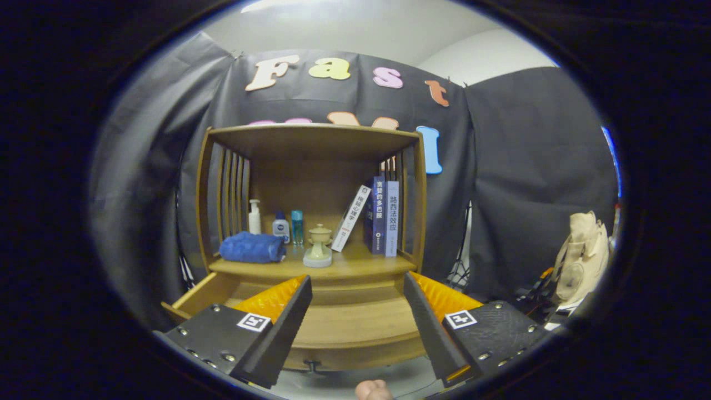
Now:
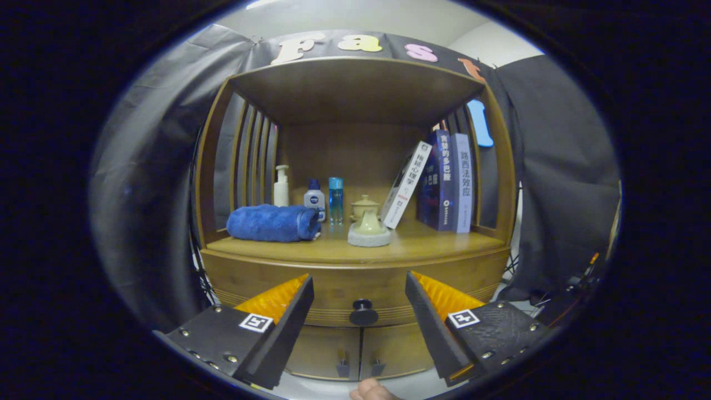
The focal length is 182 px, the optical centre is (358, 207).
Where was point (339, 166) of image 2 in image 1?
[300, 197]
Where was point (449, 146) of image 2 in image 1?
[383, 191]
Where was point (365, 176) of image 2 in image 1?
[321, 206]
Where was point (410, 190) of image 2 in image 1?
[352, 224]
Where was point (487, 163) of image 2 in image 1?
[434, 189]
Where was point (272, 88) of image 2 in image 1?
[245, 141]
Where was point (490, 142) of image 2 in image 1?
[437, 170]
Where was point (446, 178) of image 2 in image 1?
[379, 216]
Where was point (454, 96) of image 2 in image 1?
[394, 146]
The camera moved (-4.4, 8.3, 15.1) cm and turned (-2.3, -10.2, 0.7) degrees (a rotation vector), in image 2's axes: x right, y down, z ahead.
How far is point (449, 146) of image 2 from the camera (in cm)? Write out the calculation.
In image 1: (383, 191)
Lens distortion: too large to triangulate
Estimated depth ≈ 36.4 cm
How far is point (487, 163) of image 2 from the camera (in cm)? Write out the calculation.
In image 1: (434, 189)
Lens distortion: too large to triangulate
Estimated depth ≈ 65.8 cm
